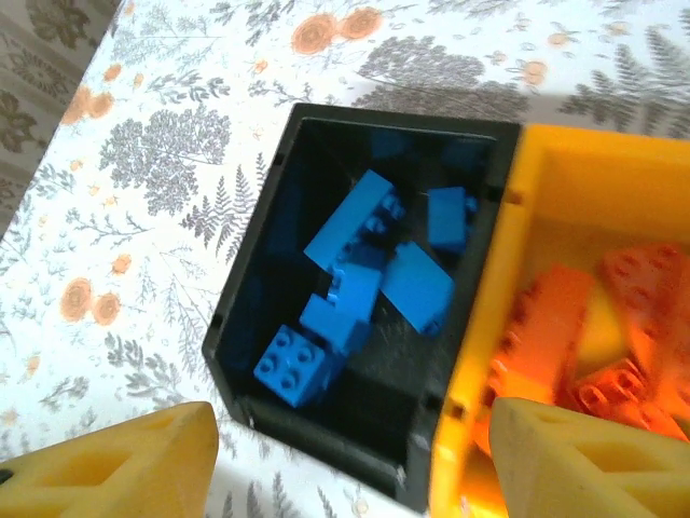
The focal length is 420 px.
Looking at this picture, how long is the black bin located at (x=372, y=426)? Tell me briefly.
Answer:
0.180 m end to end.
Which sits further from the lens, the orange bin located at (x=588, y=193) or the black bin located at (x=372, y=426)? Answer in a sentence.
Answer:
The black bin, it's more distant.
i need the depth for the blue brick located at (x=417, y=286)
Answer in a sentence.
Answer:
Its depth is about 0.223 m.
